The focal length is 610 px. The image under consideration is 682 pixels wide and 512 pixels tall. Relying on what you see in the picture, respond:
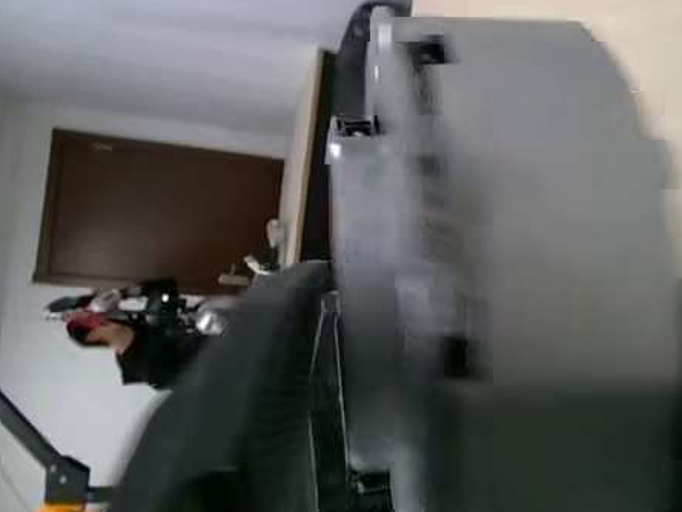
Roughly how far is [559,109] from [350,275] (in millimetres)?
35

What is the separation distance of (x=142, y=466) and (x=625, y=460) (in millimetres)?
54

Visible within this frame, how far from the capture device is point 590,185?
0.232 ft

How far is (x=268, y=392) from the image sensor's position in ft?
0.223

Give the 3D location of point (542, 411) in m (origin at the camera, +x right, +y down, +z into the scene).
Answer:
(0.023, 0.018, 0.069)

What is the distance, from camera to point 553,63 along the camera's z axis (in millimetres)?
79

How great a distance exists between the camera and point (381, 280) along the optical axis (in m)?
0.083

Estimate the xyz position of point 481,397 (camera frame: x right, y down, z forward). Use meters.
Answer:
(0.016, 0.016, 0.069)

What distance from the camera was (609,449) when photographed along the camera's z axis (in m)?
0.070

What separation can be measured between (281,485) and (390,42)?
60mm

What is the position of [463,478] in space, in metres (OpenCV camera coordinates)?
(0.014, 0.026, 0.071)

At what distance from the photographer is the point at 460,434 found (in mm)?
70

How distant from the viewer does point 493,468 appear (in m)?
0.071

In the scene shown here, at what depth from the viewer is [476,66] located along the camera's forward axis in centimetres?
7.8

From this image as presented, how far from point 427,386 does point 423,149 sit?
29 millimetres

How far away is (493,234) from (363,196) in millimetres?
24

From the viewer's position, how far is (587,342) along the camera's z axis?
0.222ft
